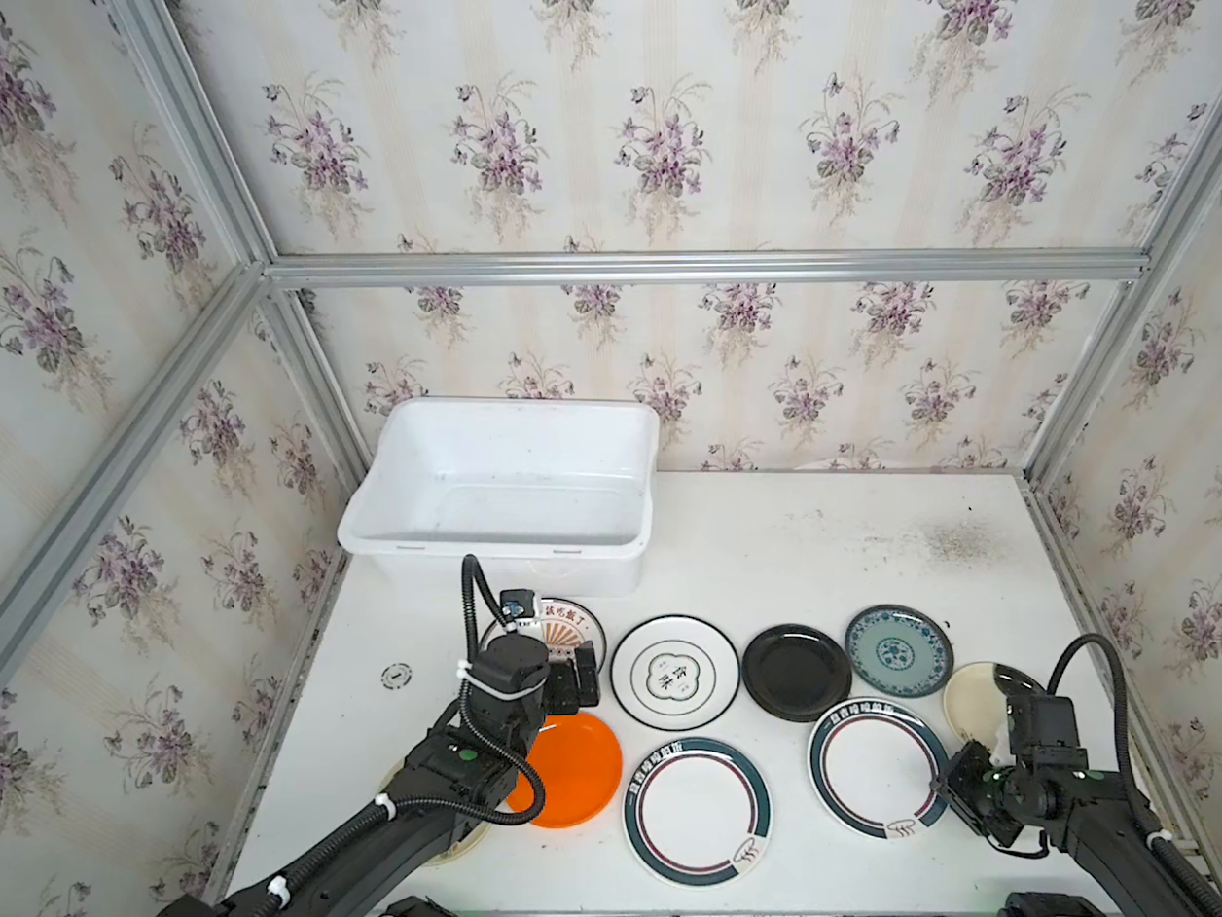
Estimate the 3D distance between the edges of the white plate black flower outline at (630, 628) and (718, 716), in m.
0.18
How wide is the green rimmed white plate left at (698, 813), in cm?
17.8
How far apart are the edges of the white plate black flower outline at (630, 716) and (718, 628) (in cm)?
17.6
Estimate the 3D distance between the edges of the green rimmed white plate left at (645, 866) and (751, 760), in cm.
17.6
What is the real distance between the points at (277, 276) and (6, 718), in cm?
61.5
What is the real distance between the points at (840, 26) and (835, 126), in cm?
10.4
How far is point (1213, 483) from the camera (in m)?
0.91
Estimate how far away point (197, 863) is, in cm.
83.6
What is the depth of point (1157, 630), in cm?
102.1
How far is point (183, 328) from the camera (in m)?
0.83
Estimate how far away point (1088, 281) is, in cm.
104.1
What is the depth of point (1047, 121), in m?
0.89
